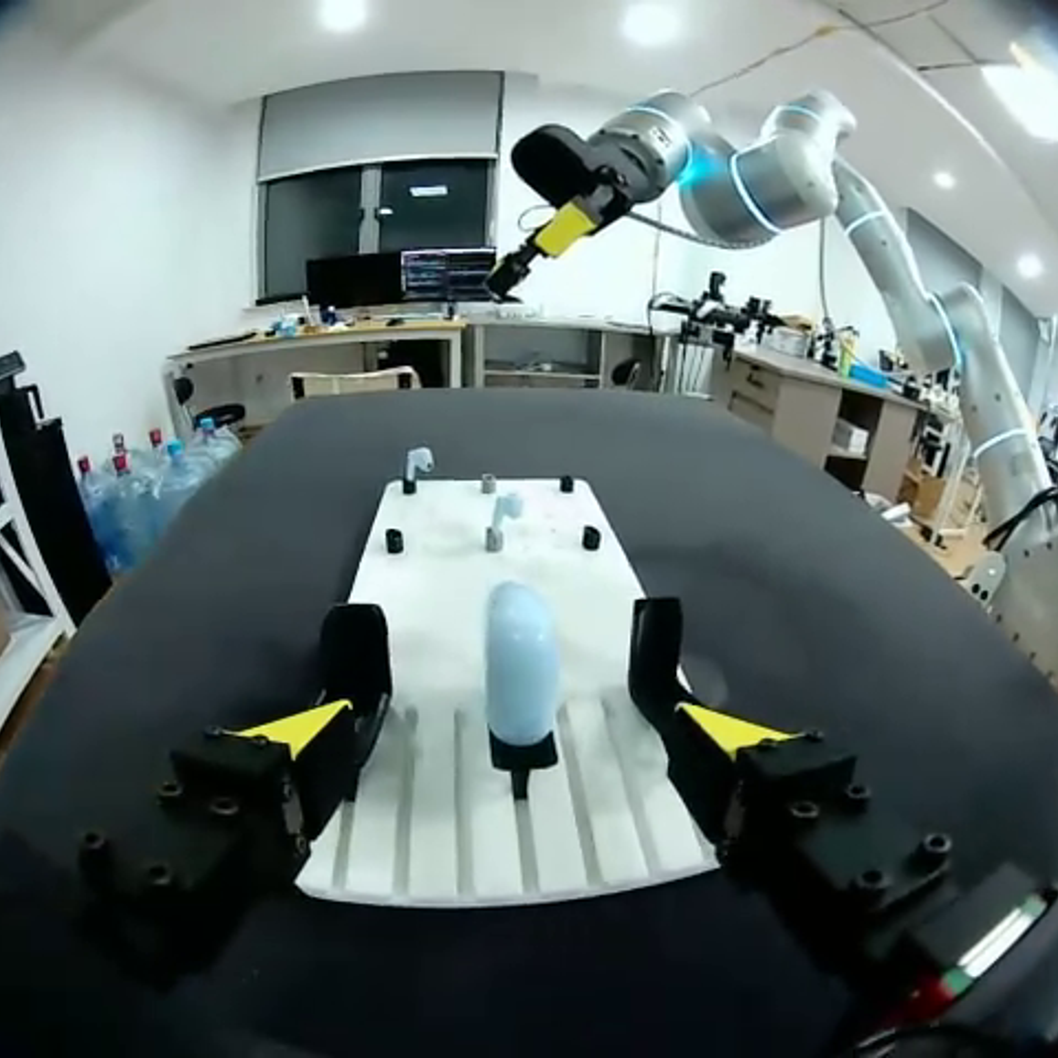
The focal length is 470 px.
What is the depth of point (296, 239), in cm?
234.8
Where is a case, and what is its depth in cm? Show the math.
Position in the image: (521, 657)
Opposite edges: (486, 689), (558, 689)
Span in pixels = 558 - 486 = 72 px
Real span: about 2.2 cm
Distance = focal length * real span / span in pixels = 470 * 2.2 / 72 = 14.4 cm
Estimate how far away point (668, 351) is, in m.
2.31
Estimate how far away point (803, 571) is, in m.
0.28
